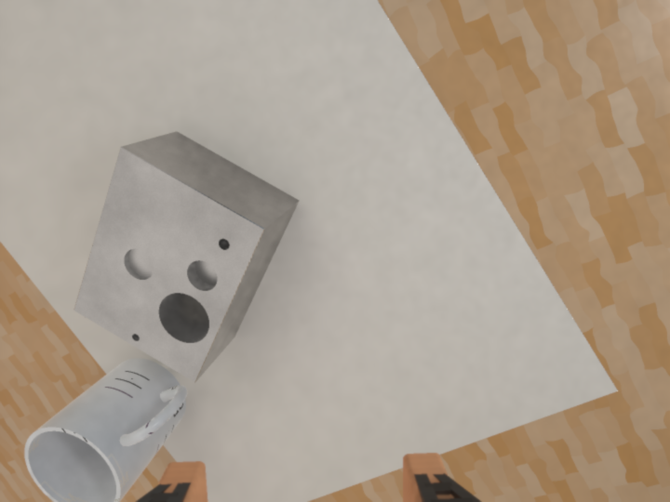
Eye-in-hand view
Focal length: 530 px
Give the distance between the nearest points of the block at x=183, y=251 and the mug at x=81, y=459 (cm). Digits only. 5
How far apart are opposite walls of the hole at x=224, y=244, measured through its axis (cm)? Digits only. 1
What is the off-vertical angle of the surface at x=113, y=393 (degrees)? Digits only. 2
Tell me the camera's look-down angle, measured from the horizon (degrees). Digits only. 64
